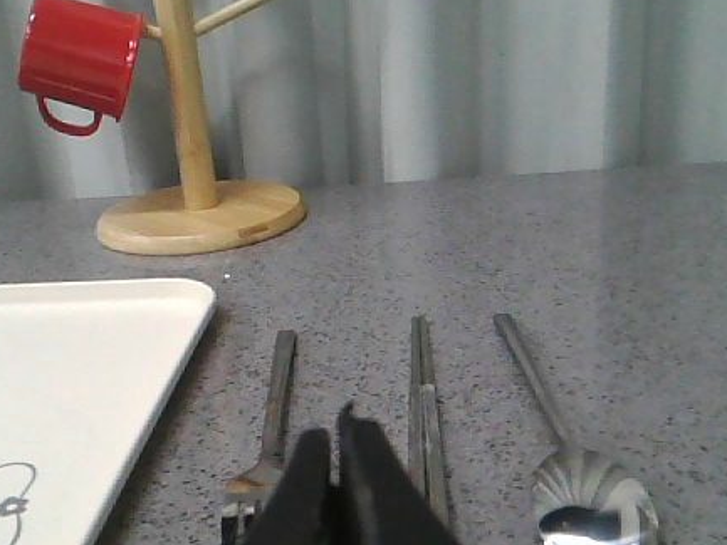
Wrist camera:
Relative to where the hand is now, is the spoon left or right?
Right.
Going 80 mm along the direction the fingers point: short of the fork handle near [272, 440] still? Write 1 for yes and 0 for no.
1
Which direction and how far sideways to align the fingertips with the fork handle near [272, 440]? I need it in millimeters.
Left by 25 mm.
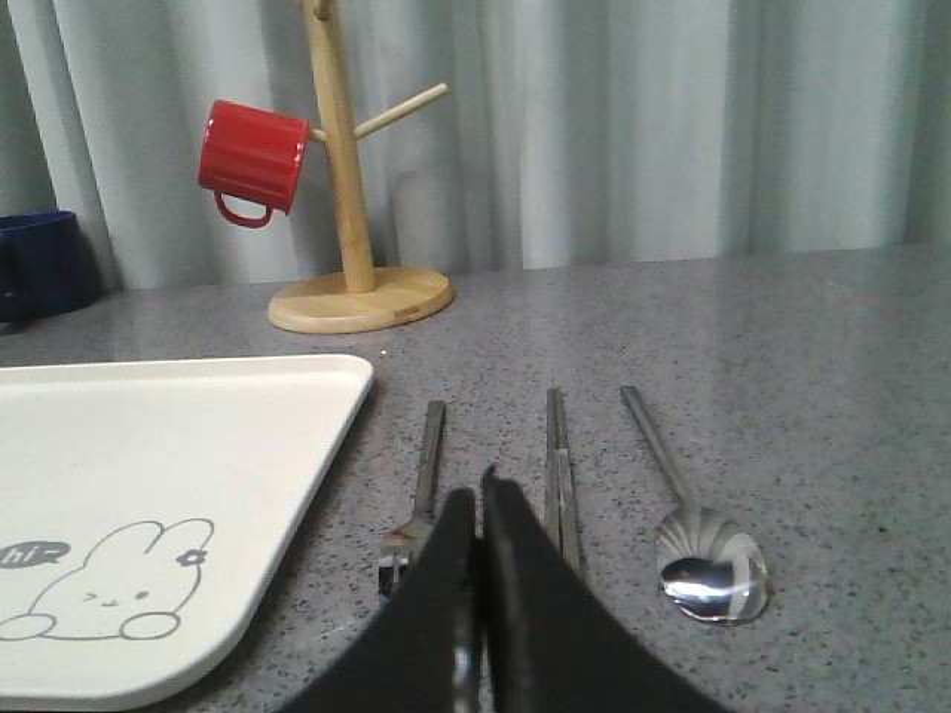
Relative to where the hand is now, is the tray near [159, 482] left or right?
Left.
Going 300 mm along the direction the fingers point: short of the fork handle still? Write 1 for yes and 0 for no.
0
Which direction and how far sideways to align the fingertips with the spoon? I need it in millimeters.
Right by 78 mm.
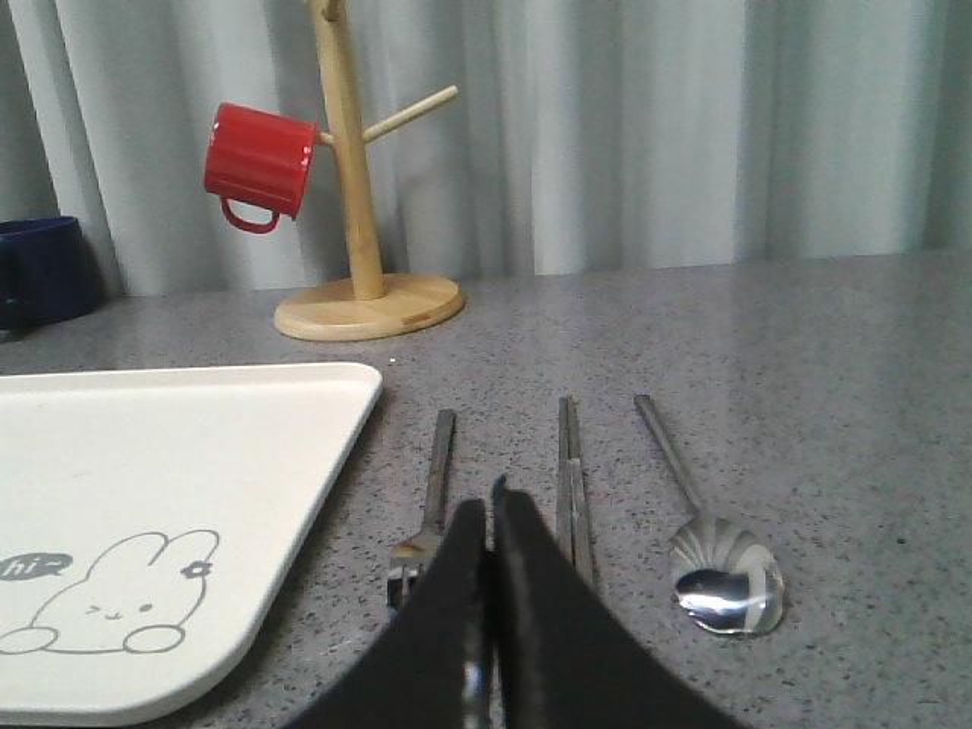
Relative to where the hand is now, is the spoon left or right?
Right.
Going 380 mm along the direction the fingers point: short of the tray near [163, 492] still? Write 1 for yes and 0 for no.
0
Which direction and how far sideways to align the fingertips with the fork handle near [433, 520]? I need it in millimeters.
Left by 24 mm.
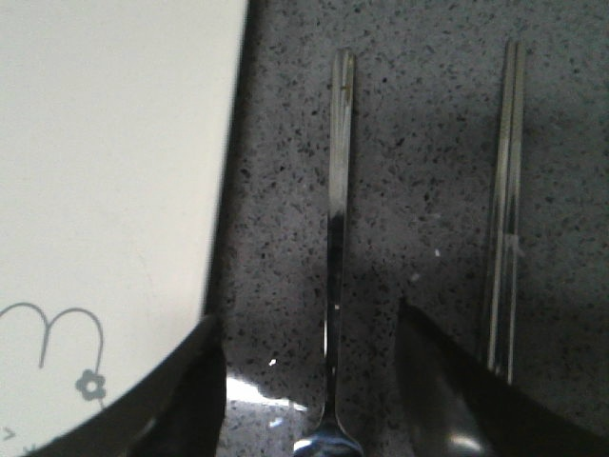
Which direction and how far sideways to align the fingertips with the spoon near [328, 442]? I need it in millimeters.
Right by 6 mm.
